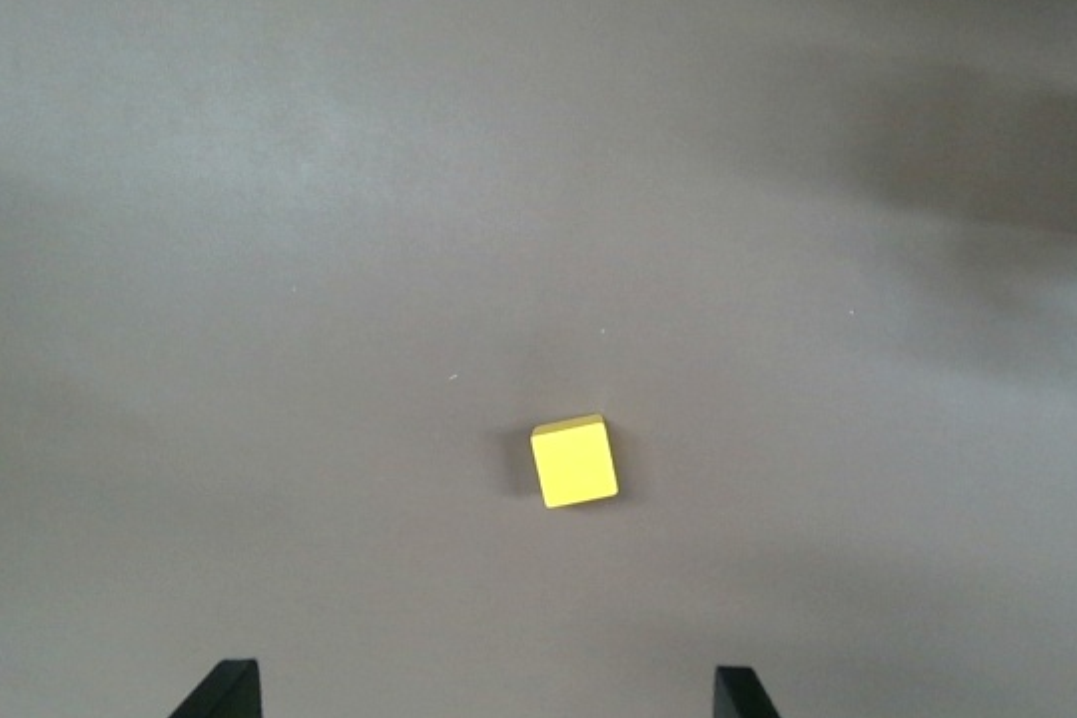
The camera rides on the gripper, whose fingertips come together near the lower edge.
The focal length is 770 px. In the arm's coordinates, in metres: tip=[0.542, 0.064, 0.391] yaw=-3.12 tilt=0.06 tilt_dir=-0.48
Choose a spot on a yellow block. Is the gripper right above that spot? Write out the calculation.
Yellow block: at (569, 449)
Going straight down, the gripper lands at: (552, 448)
Offset right in the image ≈ 0.011 m
Offset up in the image ≈ 0.000 m
Image right, in the arm's axes = (cos(yaw), sin(yaw)) = (cos(-3.12), sin(-3.12)) = (-1.000, -0.022)
Image up, in the arm's axes = (-sin(yaw), cos(yaw)) = (0.022, -1.000)
Move = offset right × image right + offset up × image up = 0.011 × (-1.000, -0.022) + 0.000 × (0.022, -1.000) = (-0.011, 0.000) m
Goal = tip + move = (0.542, 0.064) + (-0.011, 0.000) = (0.531, 0.064) m
Length of the move = √((-0.011)² + 0.000²) = 0.011 m
Lined up (within 0.02 m)? 0.011 < 0.02, so yes
